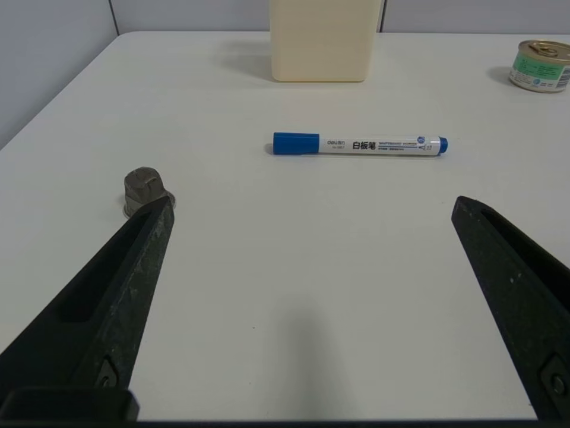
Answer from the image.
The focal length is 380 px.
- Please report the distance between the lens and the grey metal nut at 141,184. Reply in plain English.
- Depth: 25.0 cm.
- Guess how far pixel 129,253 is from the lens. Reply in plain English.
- Roughly 9.3 cm from the viewpoint.
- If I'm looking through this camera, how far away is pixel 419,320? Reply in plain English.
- 20.3 cm or so.
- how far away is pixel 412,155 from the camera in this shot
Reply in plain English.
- I'd say 32.5 cm.
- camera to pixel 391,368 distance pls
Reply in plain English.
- I'd say 18.3 cm.
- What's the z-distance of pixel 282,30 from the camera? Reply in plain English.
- I'd estimate 39.7 cm.
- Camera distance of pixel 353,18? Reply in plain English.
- I'd say 38.8 cm.
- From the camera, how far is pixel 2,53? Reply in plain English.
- Somewhere near 34.4 cm.
